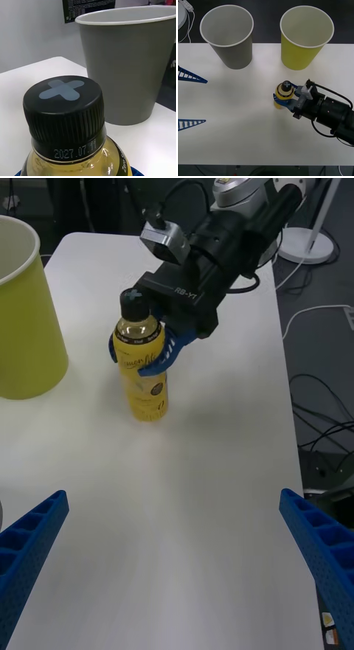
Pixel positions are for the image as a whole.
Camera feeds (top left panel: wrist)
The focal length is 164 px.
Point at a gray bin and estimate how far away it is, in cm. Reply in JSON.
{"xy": [127, 72], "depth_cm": 30.1}
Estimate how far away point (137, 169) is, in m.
0.298
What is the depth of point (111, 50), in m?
0.282
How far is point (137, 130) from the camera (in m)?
0.379
